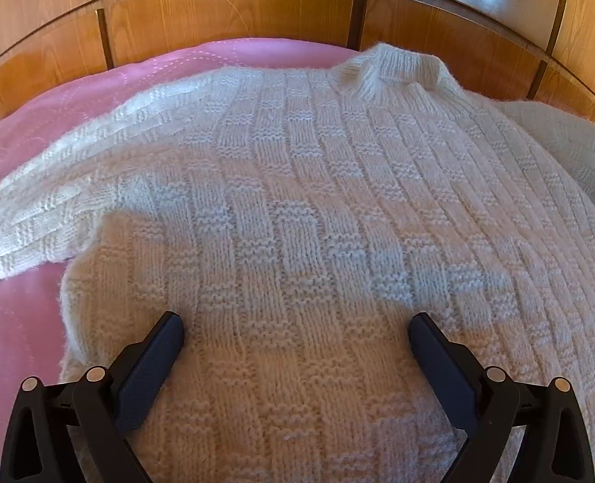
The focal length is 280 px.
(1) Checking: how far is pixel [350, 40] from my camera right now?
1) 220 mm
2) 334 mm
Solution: 2
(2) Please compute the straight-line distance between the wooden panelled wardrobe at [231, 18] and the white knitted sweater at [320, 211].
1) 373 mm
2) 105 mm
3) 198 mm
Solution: 1
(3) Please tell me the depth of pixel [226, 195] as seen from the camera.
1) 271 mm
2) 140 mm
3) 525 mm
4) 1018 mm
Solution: 2
